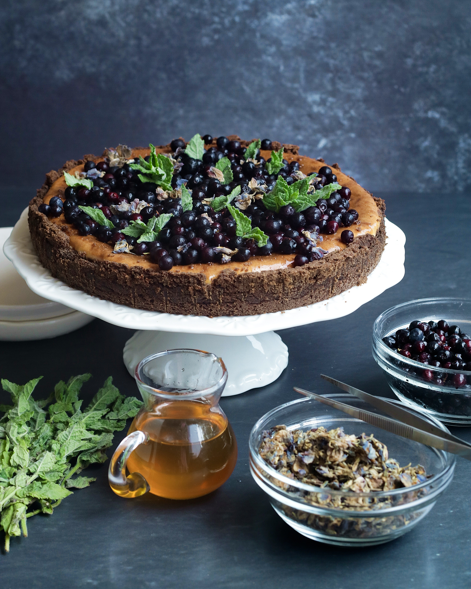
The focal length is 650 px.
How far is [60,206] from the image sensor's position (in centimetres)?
228

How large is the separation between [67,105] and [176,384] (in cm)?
351

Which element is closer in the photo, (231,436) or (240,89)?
(231,436)

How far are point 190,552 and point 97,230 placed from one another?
1051mm

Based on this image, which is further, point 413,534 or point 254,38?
point 254,38

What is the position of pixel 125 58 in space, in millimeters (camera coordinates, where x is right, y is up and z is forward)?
(-765, 1642, 4493)

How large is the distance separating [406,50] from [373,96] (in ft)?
1.21

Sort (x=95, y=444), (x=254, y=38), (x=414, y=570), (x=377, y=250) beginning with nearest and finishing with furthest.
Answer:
(x=414, y=570), (x=95, y=444), (x=377, y=250), (x=254, y=38)

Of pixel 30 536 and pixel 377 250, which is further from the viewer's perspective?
pixel 377 250

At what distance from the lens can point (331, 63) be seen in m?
4.48

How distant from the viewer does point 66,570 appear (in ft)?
4.93

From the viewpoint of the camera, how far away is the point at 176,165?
8.38ft

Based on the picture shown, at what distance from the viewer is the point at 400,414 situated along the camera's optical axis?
63.0 inches

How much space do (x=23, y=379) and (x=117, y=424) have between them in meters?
0.53

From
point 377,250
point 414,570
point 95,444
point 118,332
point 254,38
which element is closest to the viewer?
point 414,570

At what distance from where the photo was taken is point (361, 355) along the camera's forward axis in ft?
7.95

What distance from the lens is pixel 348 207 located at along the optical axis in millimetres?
2314

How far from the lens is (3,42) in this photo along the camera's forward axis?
14.4ft

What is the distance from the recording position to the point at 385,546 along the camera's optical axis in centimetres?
155

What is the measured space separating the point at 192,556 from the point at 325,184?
1.46m

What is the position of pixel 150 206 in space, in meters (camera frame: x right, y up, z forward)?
(-0.29, 0.30, 2.19)

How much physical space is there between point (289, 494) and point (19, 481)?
0.70m

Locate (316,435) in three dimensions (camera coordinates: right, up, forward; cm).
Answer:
(19, -34, 154)
